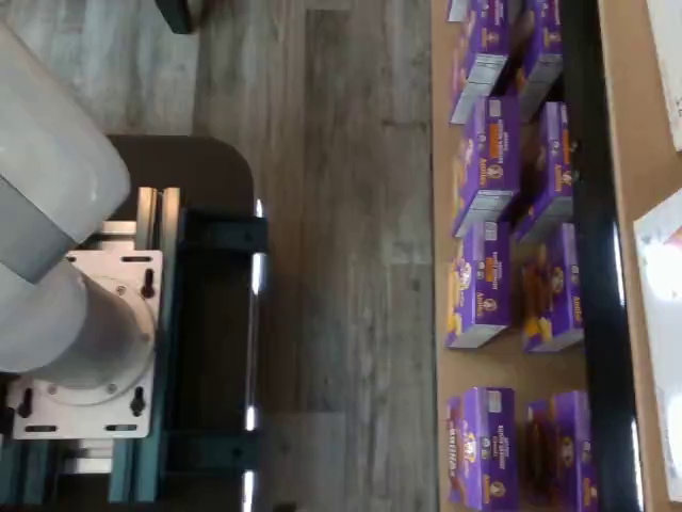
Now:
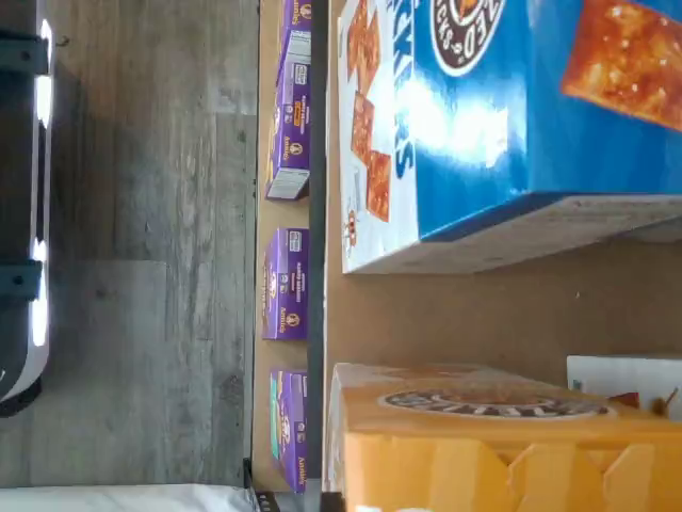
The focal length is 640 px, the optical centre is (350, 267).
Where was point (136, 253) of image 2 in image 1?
[317, 405]
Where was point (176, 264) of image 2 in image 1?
[355, 415]
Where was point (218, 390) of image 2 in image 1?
out of view
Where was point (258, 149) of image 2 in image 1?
[435, 300]
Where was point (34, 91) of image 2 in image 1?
[252, 267]
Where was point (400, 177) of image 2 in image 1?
out of view
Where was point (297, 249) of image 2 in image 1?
[498, 409]
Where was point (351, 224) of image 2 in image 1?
out of view
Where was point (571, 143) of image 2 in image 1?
out of view
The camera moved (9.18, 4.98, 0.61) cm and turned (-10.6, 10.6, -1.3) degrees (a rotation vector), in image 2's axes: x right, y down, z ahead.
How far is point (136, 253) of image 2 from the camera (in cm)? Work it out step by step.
Same point in image 1: (317, 405)
Lens distortion: small
Without the rotation = (317, 405) rotated by (10.6, -10.6, 1.3) degrees = (196, 284)
Disparity in x = 196 − 136 = 60 px
Pixels from centre = 196 − 350 = -154 px
Depth = (focal length × move right − pixels from centre × move ahead) ÷ disparity = (640 × 9.18 − (-154) × 0.61) ÷ 60 = (5875.2 − (-93.94)) ÷ 60 = 5969.14 ÷ 60 = 99.5 cm
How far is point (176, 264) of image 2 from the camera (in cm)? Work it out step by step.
Same point in image 1: (355, 415)
Lens distortion: small
Without the rotation = (355, 415) rotated by (10.6, -10.6, 1.3) degrees = (234, 294)
Disparity in x = 234 − 176 = 58 px
Pixels from centre = 234 − 350 = -116 px
Depth = (focal length × move right − pixels from centre × move ahead) ÷ disparity = (640 × 9.18 − (-116) × 0.61) ÷ 58 = (5875.2 − (-70.76)) ÷ 58 = 5945.96 ÷ 58 = 102.5 cm
